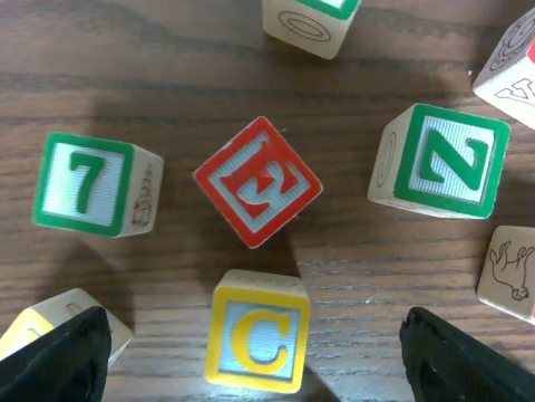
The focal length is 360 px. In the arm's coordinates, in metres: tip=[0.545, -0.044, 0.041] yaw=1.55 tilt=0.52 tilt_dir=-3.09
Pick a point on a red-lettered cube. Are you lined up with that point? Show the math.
Red-lettered cube: at (258, 182)
Spot straight below the gripper: (250, 316)
Error right in the picture ≈ 0.002 m
Error up in the picture ≈ 0.041 m
Picture right, in the arm's axes = (cos(yaw), sin(yaw)) = (cos(1.55), sin(1.55)) = (0.021, 1.000)
Picture up, in the arm's axes = (-sin(yaw), cos(yaw)) = (-1.000, 0.021)
Move = error right × picture right + error up × picture up = 0.002 × (0.021, 1.000) + 0.041 × (-1.000, 0.021) = (-0.041, 0.003) m
New position = tip + move = (0.545, -0.044) + (-0.041, 0.003) = (0.504, -0.041) m
Length of the move = √((-0.041)² + 0.003²) = 0.041 m
Lined up (within 0.02 m)? 0.041 ≥ 0.02, so no
